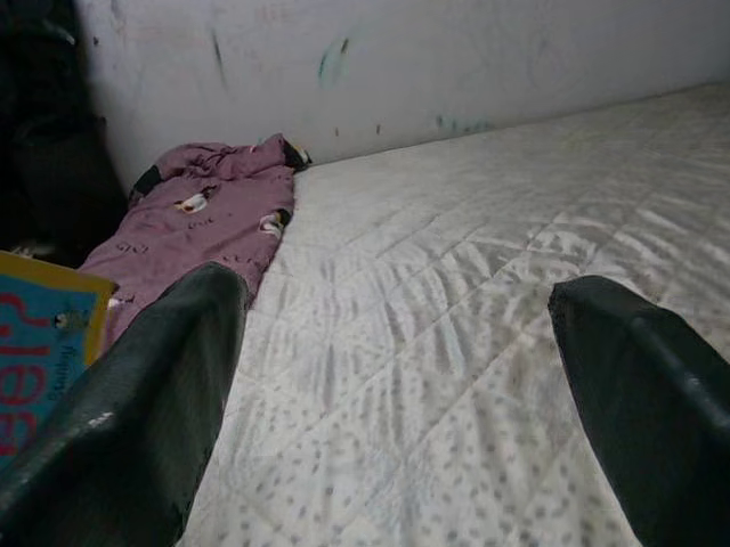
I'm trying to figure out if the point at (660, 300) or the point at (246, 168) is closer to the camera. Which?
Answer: point at (660, 300)
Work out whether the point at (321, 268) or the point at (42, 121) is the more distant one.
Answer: point at (42, 121)
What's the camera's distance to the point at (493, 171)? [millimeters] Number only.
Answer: 999
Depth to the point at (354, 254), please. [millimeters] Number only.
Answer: 752
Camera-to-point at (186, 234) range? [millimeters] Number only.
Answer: 927
